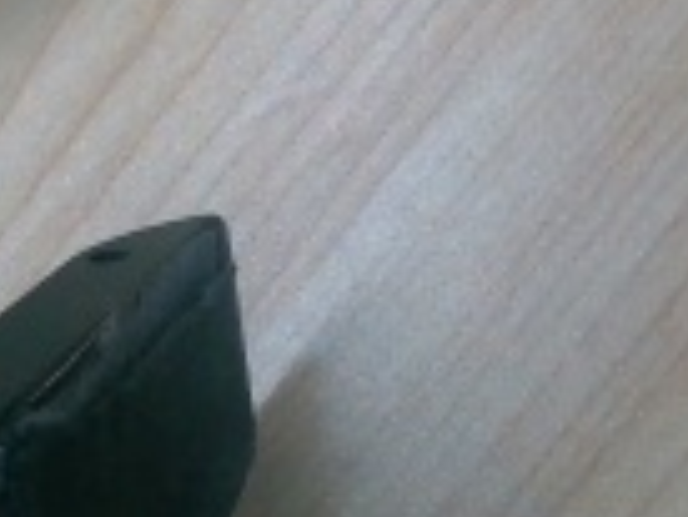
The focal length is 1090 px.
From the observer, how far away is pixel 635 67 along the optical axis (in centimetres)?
11.3

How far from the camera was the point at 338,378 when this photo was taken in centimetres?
10.5

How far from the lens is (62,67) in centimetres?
12.9

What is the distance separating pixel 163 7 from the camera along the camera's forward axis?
0.426 ft

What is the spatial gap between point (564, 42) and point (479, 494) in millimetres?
50

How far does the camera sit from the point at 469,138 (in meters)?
0.114

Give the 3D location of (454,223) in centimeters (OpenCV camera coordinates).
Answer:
(1.1, -0.4, 11.0)

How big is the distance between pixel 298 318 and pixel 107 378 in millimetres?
36

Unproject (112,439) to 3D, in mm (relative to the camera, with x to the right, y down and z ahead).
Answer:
(-14, 12, 75)

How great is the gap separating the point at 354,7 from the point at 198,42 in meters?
0.017

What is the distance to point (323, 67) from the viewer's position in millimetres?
122

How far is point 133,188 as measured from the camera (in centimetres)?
12.0

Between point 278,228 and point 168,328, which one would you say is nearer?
point 168,328

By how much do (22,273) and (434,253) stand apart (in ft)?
0.133

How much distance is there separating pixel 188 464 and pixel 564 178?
48 mm

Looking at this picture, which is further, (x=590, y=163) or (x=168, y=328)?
(x=590, y=163)

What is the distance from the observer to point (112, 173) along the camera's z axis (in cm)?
12.1

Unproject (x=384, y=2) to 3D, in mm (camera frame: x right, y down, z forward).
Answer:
(5, -28, 124)

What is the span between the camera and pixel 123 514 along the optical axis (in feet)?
0.247

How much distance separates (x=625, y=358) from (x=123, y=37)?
6.6 cm

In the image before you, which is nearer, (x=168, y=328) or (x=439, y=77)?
(x=168, y=328)
